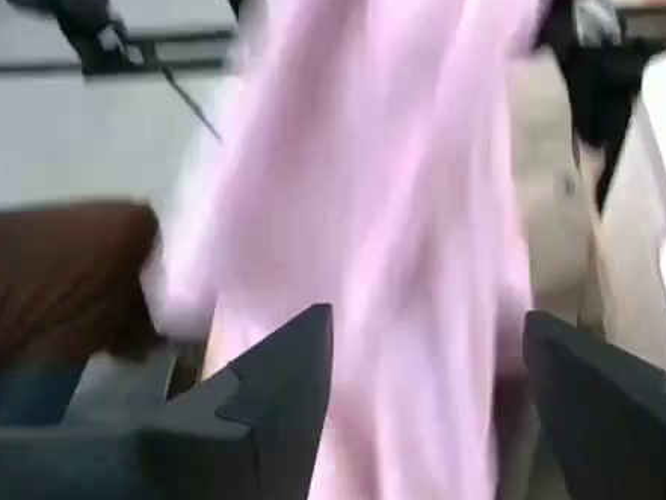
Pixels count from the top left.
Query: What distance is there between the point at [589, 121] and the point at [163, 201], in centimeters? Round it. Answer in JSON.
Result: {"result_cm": 134}
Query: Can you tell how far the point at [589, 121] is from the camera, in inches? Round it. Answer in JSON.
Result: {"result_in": 20}
